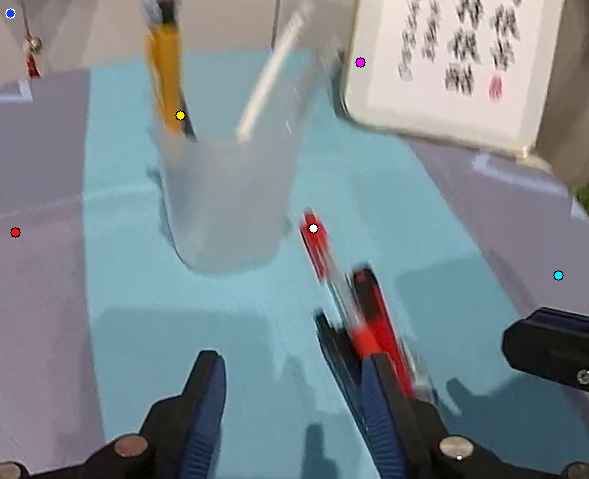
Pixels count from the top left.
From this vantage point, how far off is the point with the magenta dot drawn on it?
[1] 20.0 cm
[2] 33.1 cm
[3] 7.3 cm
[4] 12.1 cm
2
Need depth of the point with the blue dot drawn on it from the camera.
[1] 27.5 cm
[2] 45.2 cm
2
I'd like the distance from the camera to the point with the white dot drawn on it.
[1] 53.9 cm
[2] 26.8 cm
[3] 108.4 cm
2
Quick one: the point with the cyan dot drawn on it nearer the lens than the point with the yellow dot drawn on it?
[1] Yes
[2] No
2
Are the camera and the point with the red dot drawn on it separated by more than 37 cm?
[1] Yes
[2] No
2
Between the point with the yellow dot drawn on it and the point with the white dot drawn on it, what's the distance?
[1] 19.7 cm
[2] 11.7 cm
2
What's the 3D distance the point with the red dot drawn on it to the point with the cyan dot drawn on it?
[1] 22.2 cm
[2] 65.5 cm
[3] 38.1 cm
3
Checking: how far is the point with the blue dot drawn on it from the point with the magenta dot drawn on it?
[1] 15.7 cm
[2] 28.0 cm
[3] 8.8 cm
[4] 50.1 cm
4
